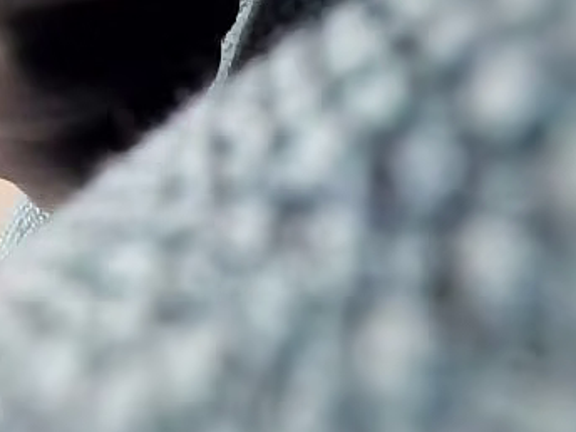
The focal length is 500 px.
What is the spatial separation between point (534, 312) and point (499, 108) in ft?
0.06

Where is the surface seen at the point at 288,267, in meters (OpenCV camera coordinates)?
(0.000, 0.005, 0.048)

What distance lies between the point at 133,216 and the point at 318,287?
0.080ft

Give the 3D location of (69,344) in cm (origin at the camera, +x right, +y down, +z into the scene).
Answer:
(-2.1, 1.2, 5.1)

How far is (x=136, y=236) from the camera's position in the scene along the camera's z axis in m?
0.06

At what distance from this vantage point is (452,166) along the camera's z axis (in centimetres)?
4.3

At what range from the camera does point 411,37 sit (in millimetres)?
40

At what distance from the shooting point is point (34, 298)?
57 mm

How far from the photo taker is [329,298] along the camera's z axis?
0.04 m

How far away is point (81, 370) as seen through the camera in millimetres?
49

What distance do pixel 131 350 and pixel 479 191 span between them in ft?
0.11

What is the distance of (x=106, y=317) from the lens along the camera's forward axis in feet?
0.17

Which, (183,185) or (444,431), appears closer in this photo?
(444,431)

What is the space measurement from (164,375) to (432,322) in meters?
0.02

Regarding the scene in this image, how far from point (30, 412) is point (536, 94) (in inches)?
2.06

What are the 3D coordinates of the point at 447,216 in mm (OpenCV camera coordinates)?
(14, 0, 43)

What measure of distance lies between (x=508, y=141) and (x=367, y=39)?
1.5 cm

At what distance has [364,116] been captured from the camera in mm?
59

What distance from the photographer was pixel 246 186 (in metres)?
0.08
